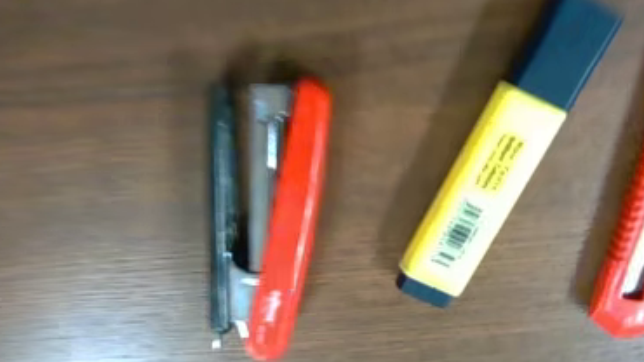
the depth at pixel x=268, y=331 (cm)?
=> 20 cm
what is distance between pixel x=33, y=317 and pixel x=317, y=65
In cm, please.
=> 15 cm
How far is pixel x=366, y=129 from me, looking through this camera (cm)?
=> 20 cm
